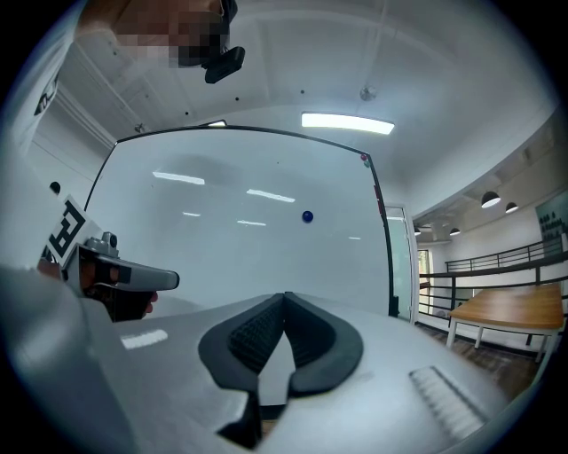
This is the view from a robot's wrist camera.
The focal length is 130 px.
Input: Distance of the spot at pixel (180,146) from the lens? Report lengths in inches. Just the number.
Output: 13.6
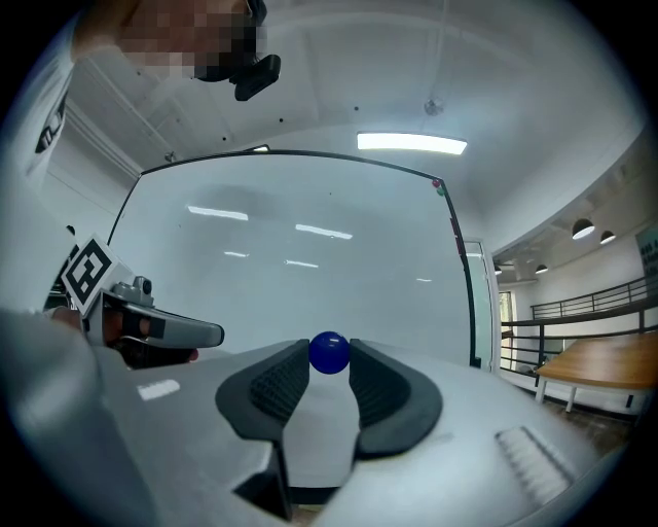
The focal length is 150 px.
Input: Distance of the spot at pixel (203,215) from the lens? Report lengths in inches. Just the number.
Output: 12.3
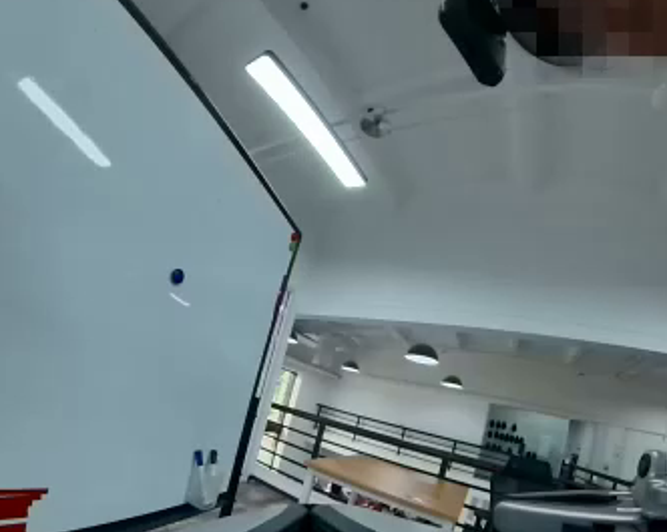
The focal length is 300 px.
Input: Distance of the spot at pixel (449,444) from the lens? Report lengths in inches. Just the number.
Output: 216.3
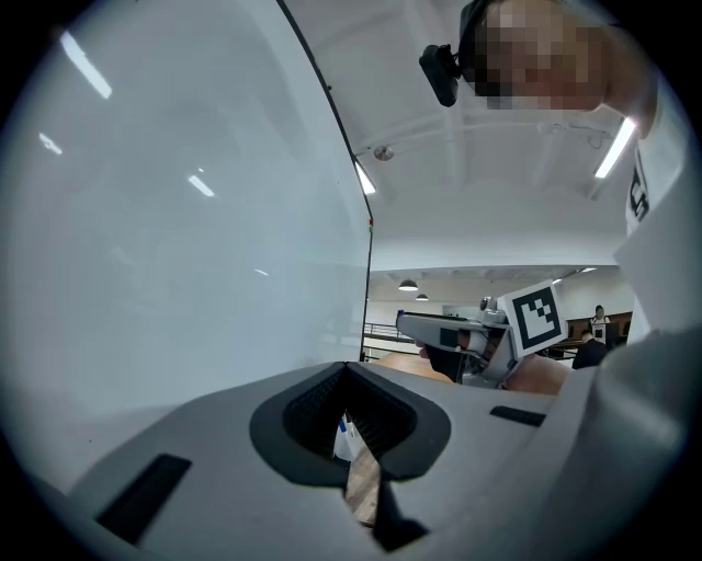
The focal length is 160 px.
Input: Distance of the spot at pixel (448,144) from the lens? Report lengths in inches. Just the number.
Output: 67.0
